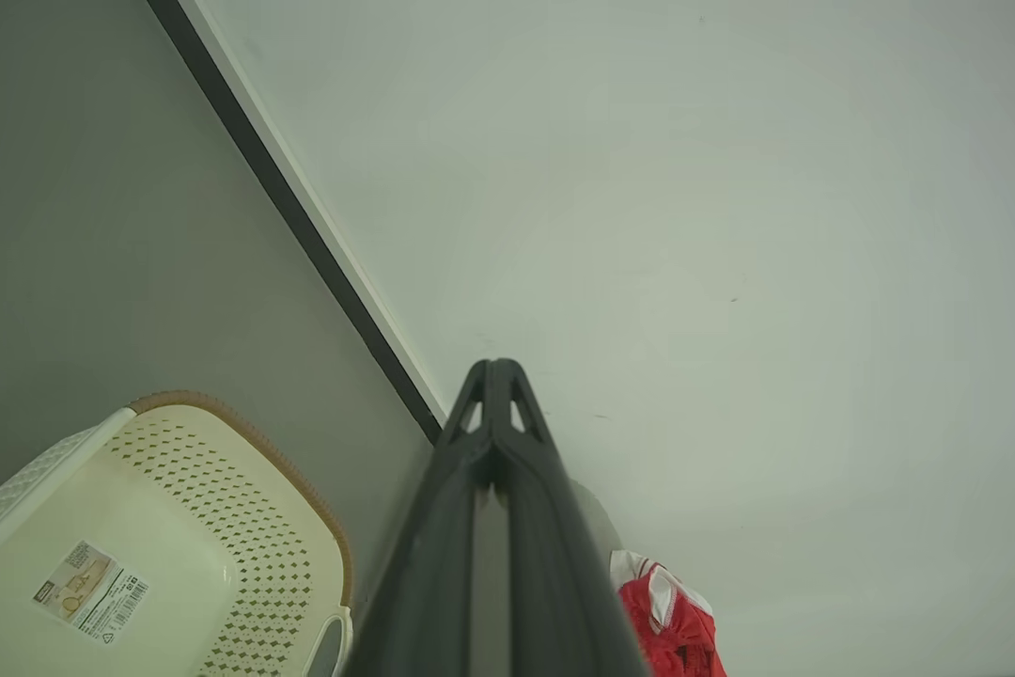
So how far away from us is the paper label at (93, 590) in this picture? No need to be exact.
38 cm
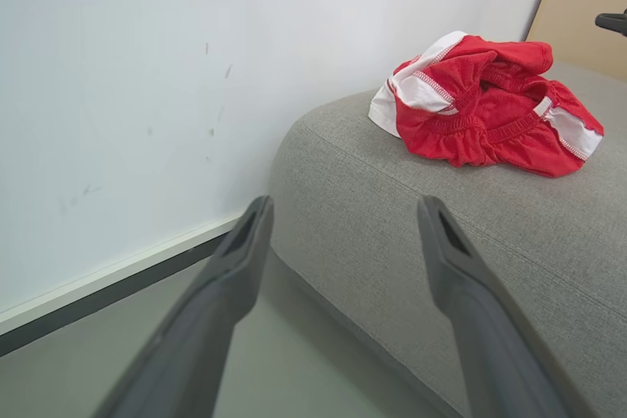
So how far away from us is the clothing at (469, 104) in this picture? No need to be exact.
41 cm
